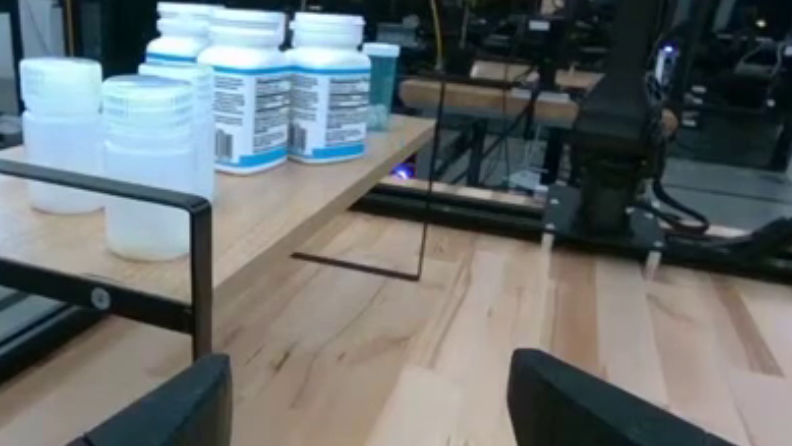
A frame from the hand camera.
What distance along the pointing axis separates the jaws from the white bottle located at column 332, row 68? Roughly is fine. 29 cm from the fingertips.
